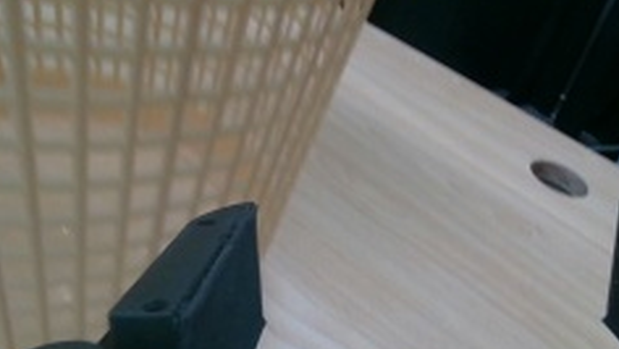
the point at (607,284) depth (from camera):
32.8 cm
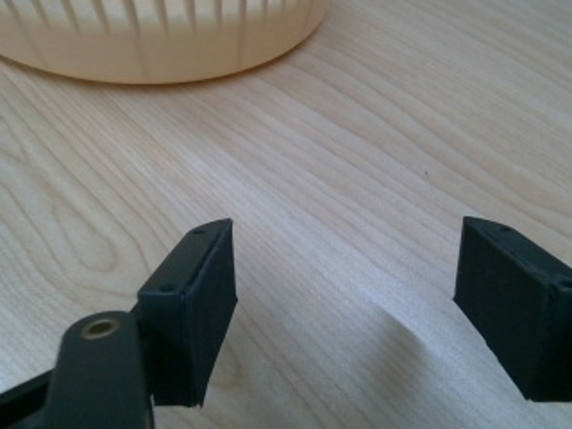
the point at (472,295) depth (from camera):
8.6 cm
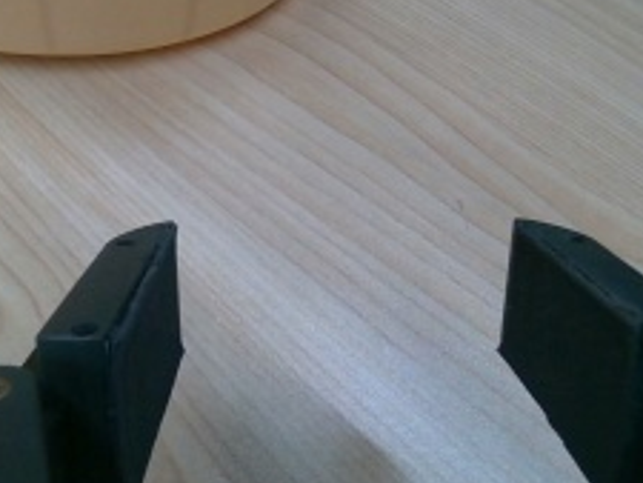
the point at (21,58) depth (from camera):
16.3 cm
